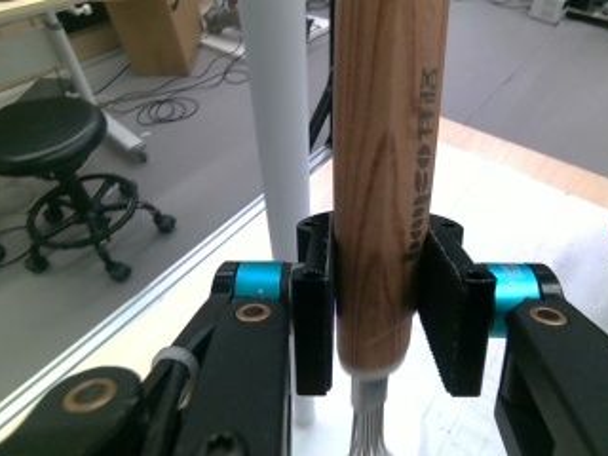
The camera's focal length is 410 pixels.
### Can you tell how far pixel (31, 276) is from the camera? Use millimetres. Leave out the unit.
1361

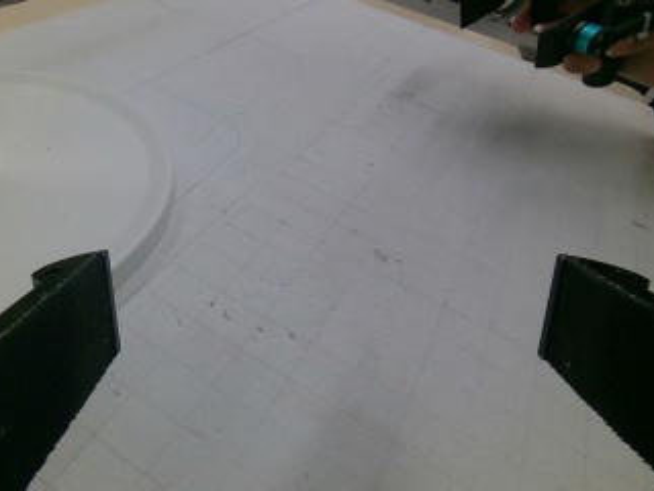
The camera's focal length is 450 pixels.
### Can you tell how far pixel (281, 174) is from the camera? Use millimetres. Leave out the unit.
276

